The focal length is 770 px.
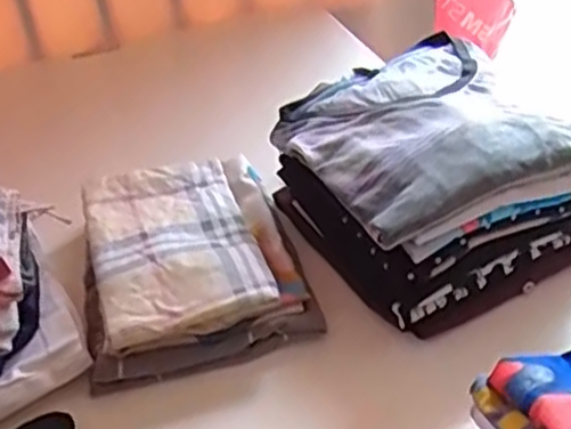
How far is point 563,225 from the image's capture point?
0.68 m

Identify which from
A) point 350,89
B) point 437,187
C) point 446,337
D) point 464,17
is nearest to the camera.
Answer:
point 437,187

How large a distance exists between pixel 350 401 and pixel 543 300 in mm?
211

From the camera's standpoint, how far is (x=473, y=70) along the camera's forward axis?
0.75 metres

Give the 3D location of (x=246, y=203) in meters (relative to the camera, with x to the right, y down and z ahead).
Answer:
(-0.040, -0.011, 0.785)

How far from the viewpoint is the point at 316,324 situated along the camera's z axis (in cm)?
67.4

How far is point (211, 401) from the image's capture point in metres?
0.65

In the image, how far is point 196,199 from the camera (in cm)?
76.3

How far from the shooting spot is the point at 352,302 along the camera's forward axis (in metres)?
0.72

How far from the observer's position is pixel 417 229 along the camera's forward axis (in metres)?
0.60

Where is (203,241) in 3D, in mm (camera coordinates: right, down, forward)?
(-75, 25, 705)

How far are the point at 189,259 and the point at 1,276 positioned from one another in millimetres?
154

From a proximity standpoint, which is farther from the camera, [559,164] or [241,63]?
[241,63]

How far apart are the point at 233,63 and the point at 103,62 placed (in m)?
0.23

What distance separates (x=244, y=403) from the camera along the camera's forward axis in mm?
641

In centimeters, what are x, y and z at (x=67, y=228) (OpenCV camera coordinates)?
(-23.8, 1.6, 84.7)

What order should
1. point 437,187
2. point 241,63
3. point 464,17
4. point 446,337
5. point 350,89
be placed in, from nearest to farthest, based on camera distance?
point 437,187 → point 446,337 → point 350,89 → point 241,63 → point 464,17

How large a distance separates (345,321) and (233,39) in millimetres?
710

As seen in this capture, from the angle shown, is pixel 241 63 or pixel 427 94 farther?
pixel 241 63

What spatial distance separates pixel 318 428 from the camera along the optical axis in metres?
0.61

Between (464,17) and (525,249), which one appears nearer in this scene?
(525,249)

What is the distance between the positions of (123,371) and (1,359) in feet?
0.33

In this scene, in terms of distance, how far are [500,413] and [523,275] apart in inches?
10.36
